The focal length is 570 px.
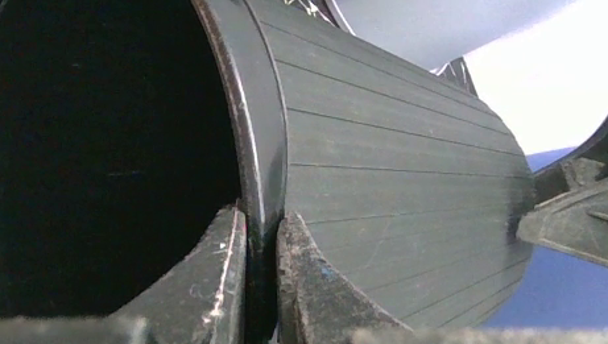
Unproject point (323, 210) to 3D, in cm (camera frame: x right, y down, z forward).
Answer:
(0.5, 1.0, 15.4)

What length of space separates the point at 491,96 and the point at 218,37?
70.2 centimetres

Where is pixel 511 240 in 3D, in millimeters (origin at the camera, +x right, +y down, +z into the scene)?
(106, 35, 302)

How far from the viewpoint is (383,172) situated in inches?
7.39

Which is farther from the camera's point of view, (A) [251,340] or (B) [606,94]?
(B) [606,94]

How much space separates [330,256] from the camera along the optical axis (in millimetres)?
155

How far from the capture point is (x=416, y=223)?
0.204 metres

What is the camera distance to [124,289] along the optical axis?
0.228m

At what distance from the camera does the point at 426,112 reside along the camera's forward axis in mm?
232

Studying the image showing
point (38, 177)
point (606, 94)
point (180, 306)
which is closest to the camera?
point (180, 306)

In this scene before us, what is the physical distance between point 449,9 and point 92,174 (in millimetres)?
397

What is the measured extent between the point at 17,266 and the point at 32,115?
0.064m

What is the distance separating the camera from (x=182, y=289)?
0.091 m

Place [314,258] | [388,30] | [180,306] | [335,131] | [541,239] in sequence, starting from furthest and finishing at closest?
[388,30] > [541,239] > [335,131] > [314,258] > [180,306]

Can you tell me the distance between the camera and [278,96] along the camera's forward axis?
0.465ft

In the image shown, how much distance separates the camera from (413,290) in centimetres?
19.9

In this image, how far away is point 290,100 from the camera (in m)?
0.152

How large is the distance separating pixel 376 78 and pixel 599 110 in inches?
23.61

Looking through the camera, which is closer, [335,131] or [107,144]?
[335,131]

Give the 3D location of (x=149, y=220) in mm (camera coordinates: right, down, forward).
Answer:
(-63, 20, 229)

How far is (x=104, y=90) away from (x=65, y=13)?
32mm

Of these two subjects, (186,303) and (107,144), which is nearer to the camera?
(186,303)
